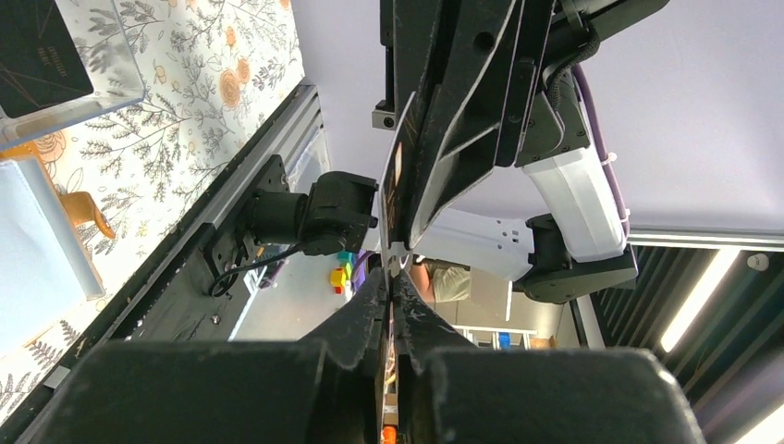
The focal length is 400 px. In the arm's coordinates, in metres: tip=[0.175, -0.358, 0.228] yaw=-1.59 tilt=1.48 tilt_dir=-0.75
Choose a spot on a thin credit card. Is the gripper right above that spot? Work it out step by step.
Thin credit card: at (394, 185)
Spot straight below the gripper: left of the picture
Error right in the picture ~ -0.007 m, ignoring height (the point only appears right of the landing spot because of the viewpoint)
Error up in the picture ~ 0.034 m
Picture right, in the arm's axes = (cos(yaw), sin(yaw)) = (cos(-1.59), sin(-1.59)) = (-0.019, -1.000)
Picture up, in the arm's axes = (-sin(yaw), cos(yaw)) = (1.000, -0.019)
Move = error right * picture right + error up * picture up = -0.007 * (-0.019, -1.000) + 0.034 * (1.000, -0.019) = (0.034, 0.006) m
Goal = tip + move = (0.175, -0.358) + (0.034, 0.006) = (0.209, -0.352) m
Length of the move = sqrt(0.034**2 + 0.006**2) = 0.035 m
Lined up (within 0.02 m)? 0.035 >= 0.02, so no
